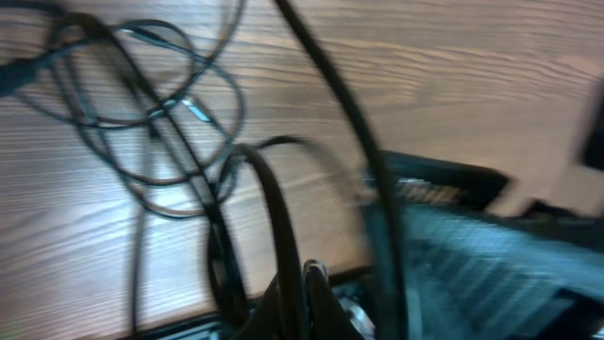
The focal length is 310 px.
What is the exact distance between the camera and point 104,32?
23.9 cm

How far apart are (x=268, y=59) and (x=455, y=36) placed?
0.256m

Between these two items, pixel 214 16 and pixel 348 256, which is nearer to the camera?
pixel 214 16

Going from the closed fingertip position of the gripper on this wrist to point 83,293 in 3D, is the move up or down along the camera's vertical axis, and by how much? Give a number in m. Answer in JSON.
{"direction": "down", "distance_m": 0.103}

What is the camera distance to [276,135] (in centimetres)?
35.0

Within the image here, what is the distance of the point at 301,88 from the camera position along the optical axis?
13.18 inches

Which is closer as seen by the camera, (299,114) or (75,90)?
(75,90)

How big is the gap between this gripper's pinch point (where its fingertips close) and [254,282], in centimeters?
38.5

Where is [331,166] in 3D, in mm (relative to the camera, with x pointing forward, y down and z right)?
(408, -5, 38)

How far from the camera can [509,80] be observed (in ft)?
1.581

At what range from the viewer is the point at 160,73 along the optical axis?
0.269 m

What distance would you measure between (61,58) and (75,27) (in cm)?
2.6

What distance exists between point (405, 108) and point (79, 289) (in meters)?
0.448

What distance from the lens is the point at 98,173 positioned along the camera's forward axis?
286 mm

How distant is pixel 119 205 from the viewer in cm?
30.9

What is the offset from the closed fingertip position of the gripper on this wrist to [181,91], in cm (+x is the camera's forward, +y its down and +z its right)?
(18.9, -10.8, -11.2)

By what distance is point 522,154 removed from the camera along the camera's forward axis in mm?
608

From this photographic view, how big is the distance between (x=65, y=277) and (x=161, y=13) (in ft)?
0.937

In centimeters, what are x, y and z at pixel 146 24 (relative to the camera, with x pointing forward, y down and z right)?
(24.8, -12.0, -12.7)

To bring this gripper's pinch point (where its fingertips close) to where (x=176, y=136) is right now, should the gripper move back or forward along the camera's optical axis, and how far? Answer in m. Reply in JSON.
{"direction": "forward", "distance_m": 0.206}

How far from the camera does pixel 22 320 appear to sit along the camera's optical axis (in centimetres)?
32.2

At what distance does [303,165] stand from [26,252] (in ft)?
0.967

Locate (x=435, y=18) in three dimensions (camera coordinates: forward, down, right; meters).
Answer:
(0.367, -0.184, 0.160)

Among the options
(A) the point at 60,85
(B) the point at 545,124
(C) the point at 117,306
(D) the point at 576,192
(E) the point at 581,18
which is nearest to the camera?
(A) the point at 60,85

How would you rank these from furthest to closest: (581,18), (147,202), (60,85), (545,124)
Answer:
(545,124) > (581,18) > (147,202) > (60,85)

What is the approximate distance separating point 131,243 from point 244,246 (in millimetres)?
134

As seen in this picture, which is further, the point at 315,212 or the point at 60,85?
the point at 315,212
